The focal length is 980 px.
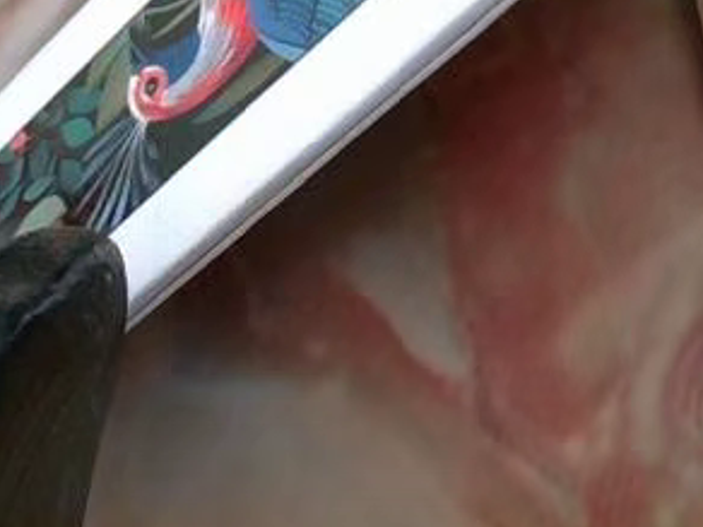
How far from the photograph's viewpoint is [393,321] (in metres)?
0.139

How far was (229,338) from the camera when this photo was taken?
0.158 meters

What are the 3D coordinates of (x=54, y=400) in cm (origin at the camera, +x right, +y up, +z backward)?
(-2.4, -1.1, -7.7)

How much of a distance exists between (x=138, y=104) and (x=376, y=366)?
5.3cm

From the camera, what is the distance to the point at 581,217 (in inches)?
4.97

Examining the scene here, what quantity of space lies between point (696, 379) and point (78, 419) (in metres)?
0.069

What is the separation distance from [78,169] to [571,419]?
81 millimetres

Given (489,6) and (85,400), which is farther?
(489,6)

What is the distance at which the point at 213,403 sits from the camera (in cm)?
15.5

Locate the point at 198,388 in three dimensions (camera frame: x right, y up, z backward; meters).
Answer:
(-0.025, -0.021, -0.158)

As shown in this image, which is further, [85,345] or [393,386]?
[393,386]

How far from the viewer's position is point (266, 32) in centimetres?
13.1

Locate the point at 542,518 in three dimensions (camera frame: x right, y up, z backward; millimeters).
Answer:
(23, -31, -117)

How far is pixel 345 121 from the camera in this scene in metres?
0.117

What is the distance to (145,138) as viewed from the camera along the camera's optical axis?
13.9cm

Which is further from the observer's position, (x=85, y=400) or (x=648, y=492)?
(x=648, y=492)

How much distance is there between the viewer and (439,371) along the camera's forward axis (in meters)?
0.132

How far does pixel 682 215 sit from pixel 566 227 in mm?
15

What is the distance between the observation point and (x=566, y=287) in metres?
0.125

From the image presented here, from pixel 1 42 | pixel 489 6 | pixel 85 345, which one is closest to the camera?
pixel 85 345

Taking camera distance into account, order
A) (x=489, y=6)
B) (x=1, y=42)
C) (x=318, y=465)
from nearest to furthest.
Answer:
(x=489, y=6), (x=318, y=465), (x=1, y=42)

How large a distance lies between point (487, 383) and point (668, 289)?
0.026 meters

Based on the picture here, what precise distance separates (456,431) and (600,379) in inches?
0.81
